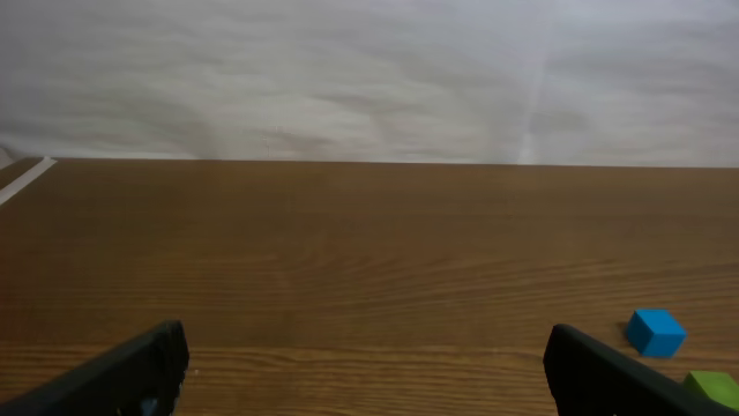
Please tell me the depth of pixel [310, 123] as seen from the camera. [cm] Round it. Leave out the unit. 61
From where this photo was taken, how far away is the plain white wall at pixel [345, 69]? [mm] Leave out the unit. 568
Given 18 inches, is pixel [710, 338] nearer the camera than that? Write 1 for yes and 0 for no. 1
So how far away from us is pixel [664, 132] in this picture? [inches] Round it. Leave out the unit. 24
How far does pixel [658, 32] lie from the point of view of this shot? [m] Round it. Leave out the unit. 0.53
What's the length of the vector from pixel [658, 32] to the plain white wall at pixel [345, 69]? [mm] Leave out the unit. 455
